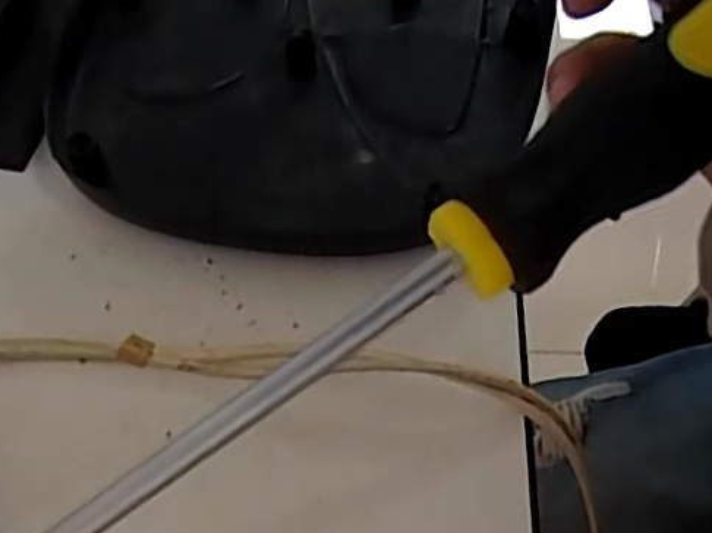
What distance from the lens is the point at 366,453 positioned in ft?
0.87

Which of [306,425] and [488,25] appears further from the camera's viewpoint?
[488,25]

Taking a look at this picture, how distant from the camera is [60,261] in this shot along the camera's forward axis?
1.005ft

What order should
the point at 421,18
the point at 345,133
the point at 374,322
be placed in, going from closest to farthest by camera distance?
1. the point at 374,322
2. the point at 345,133
3. the point at 421,18

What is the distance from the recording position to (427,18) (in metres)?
0.37

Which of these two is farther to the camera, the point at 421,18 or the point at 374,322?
the point at 421,18

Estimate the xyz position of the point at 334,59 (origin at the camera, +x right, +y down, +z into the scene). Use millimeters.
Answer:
(-9, -83, 349)

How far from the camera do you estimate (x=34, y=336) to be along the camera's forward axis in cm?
28.7

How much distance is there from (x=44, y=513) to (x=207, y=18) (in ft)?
0.71

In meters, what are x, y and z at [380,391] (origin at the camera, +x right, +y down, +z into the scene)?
(0.008, 0.039, 0.272)

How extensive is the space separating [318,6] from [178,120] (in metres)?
0.09

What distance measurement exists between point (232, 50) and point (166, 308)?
0.12 meters

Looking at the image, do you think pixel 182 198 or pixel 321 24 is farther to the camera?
pixel 321 24

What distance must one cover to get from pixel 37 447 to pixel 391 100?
0.18 meters

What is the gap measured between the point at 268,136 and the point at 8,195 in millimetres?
101

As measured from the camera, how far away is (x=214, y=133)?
1.101 ft

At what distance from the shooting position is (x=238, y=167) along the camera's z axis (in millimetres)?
324

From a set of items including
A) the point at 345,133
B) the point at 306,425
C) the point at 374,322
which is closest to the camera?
the point at 374,322

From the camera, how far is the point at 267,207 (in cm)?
31.0

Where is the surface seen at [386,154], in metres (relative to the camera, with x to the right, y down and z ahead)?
(0.011, -0.042, 0.325)

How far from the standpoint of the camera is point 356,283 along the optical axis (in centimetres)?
29.6

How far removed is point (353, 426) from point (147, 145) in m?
0.14

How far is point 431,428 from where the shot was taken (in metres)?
0.27
